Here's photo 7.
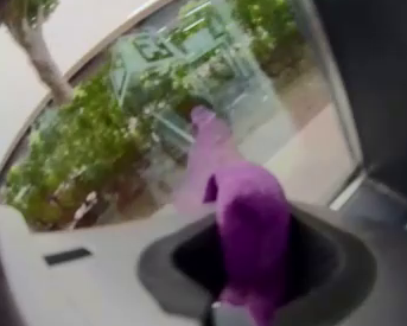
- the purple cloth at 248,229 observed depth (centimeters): 8.3
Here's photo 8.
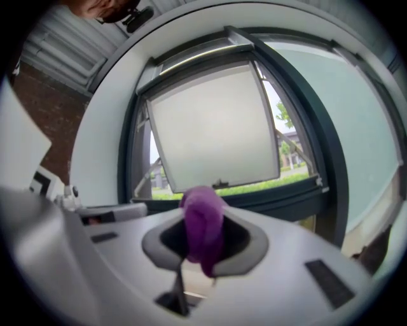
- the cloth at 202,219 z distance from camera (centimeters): 7.3
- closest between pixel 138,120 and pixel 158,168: pixel 138,120
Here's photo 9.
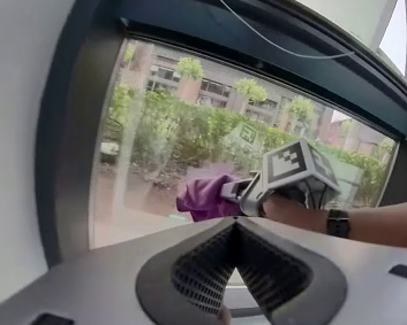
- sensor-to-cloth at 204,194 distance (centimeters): 33.6
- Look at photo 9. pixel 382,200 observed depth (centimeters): 41.9
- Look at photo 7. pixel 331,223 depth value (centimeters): 7.0
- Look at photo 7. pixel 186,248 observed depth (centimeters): 7.6
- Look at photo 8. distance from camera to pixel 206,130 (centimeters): 56.7
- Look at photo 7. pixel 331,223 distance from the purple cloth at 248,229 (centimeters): 3.9
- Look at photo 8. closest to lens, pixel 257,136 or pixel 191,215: pixel 191,215
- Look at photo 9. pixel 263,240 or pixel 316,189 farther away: pixel 316,189
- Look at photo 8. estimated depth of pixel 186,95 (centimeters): 54.8
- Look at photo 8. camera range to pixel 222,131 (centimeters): 54.5
